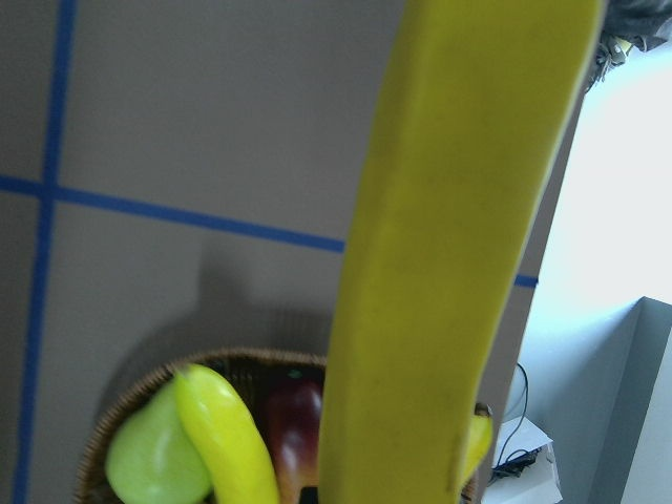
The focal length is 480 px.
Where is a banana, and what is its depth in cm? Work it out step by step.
Position in the image: (481, 84)
Opposite edges: (353, 220), (516, 268)
Span in the image = √((516 − 353)² + (268 − 220)²) = 170 px
Physical span ≈ 4.1 cm
Distance from the camera = focal length × physical span ÷ span in the image = 480 × 4.1 ÷ 170 = 11.6 cm
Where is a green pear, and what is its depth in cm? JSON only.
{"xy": [154, 466], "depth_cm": 31.3}
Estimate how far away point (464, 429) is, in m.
0.13
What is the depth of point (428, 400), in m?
0.12
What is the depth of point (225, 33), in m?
0.35
